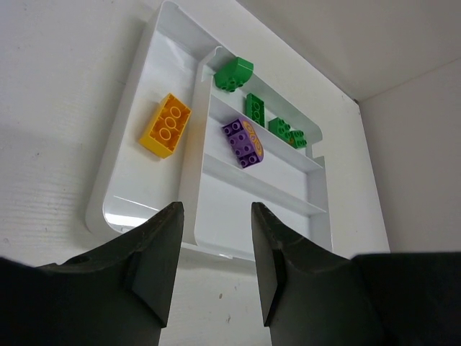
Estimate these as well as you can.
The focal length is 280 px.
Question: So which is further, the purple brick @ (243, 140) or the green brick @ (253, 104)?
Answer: The green brick

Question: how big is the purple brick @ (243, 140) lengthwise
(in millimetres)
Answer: 61 mm

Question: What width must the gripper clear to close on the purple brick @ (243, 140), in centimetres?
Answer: 3.6 cm

